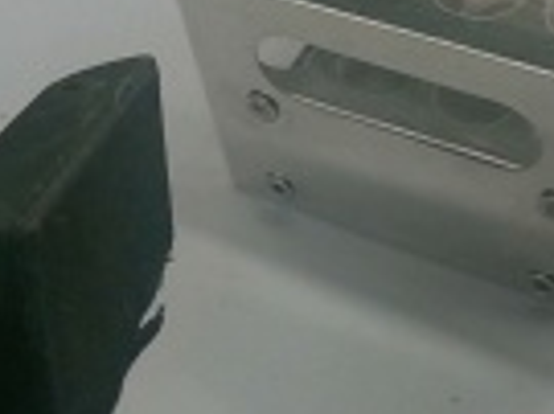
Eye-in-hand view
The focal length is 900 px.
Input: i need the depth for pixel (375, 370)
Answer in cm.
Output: Around 20.5 centimetres.
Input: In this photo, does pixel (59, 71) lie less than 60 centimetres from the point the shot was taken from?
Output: yes
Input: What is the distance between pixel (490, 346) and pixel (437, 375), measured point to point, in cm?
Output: They're about 1.4 centimetres apart.
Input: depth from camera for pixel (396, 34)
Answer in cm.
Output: I'd estimate 16.5 centimetres.
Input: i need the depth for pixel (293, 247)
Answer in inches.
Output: Its depth is about 9.0 inches.
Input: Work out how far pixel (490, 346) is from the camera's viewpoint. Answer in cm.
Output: Maybe 20.4 centimetres.
